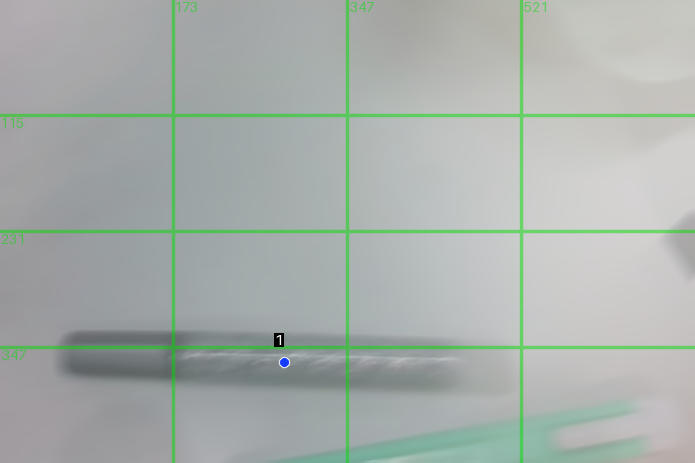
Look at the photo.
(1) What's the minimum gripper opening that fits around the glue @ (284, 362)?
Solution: 1.5 cm, roughly.
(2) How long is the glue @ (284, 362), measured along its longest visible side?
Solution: Approximately 13.2 cm.
